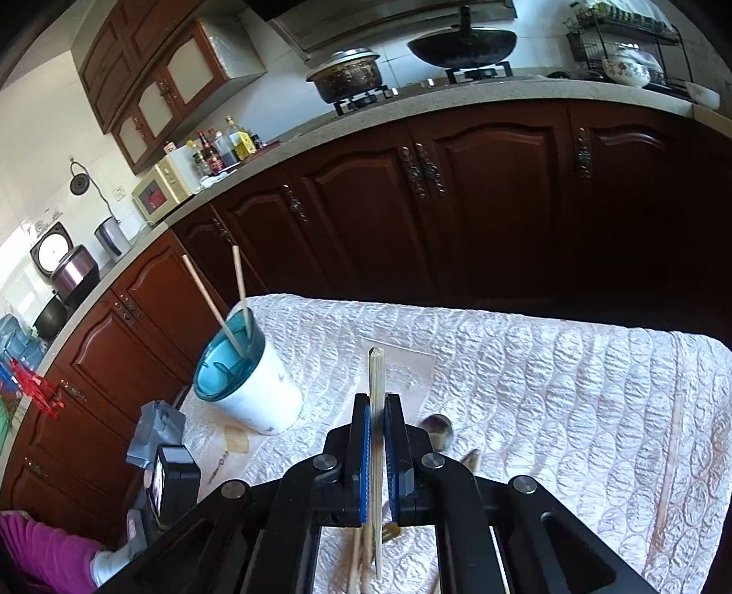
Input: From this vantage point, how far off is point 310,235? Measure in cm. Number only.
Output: 98.1
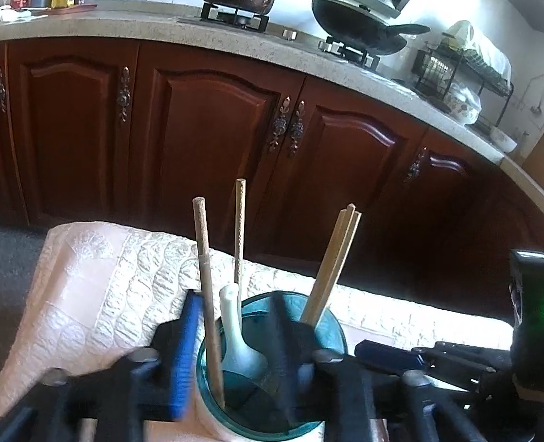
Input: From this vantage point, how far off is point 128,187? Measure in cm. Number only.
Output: 79.4
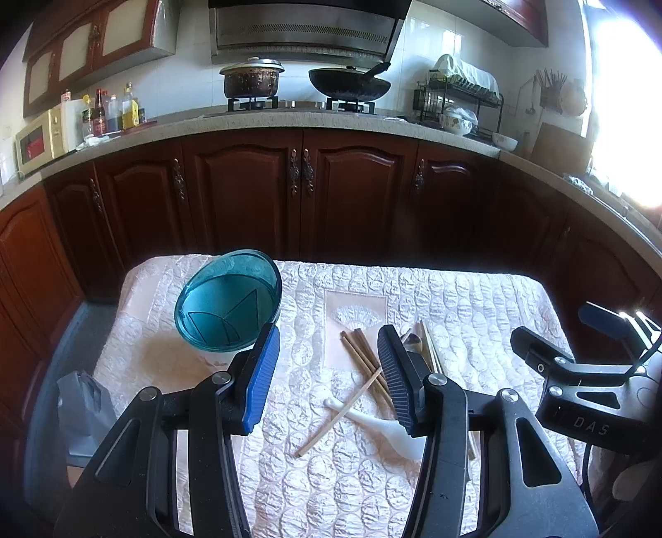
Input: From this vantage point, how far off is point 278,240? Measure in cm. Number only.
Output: 92.0
